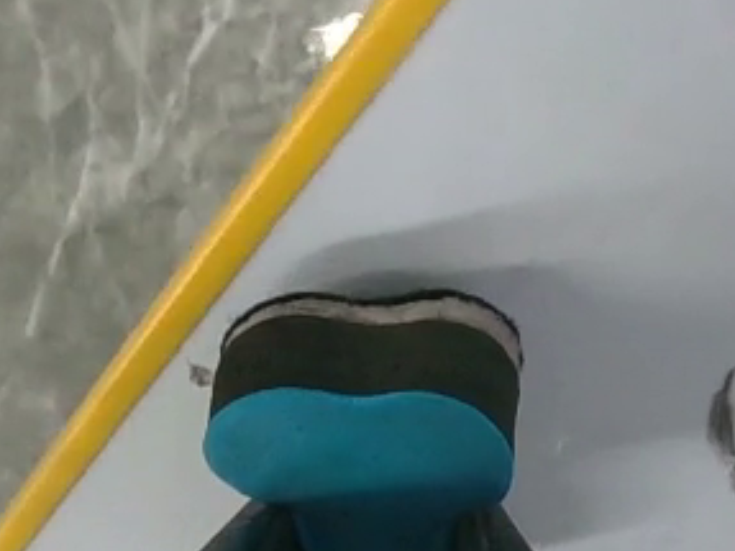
Which is nearer to the camera, would you say: point 67,360 or point 418,283?
point 418,283
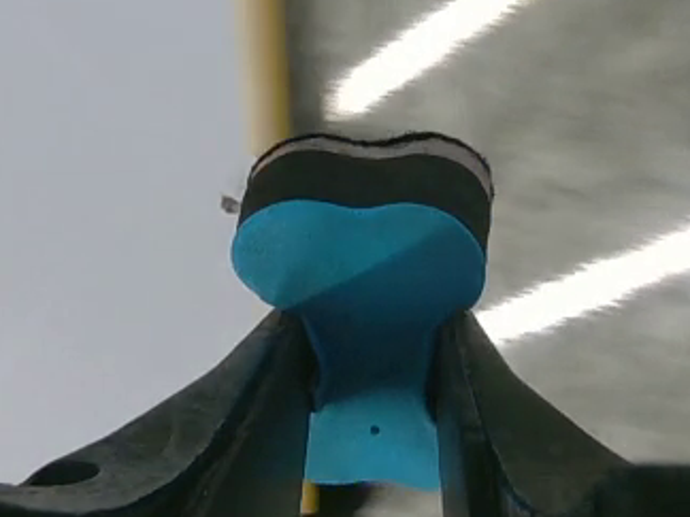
Which is nearer to the camera, would you say: point 644,271 or point 243,401?
point 243,401
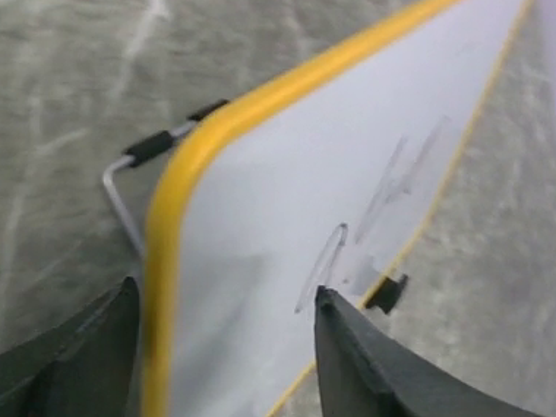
Which is nearer to the camera, would you say: point 158,202 or point 531,123?
point 158,202
